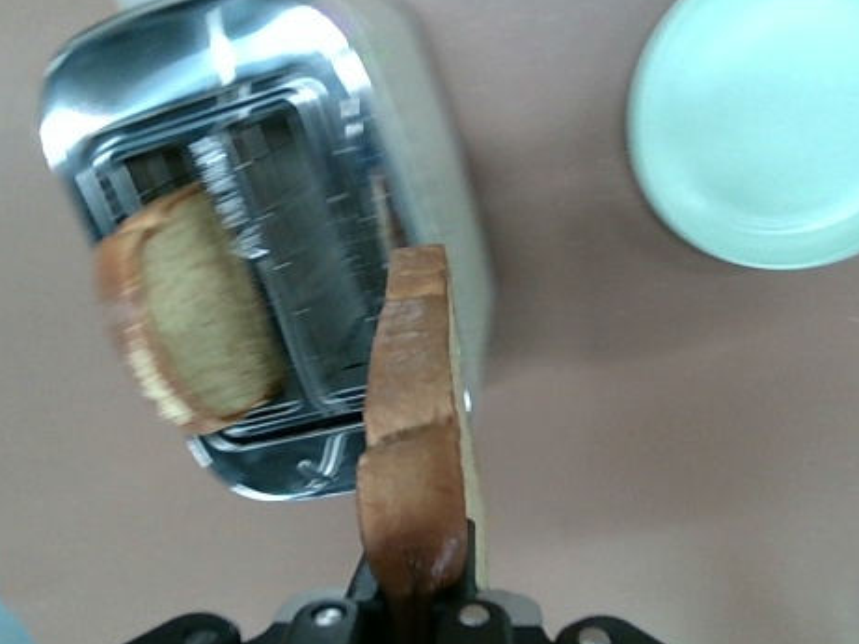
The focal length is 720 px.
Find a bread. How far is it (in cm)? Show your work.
Pixel: (189, 322)
Edge pixels: (137, 214), (238, 417)
Apparent size = √((238 − 137)² + (417 − 214)²) = 227 px
Actual size ≈ 10.2 cm
Distance from the camera = focal length × actual size / apparent size = 720 × 10.2 / 227 = 32.4 cm
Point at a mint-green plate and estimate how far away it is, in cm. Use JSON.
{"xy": [805, 95], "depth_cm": 44.9}
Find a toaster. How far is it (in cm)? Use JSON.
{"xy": [276, 90], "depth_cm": 30.0}
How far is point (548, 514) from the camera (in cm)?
58.7
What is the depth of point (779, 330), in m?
0.514
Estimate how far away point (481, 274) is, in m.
0.483
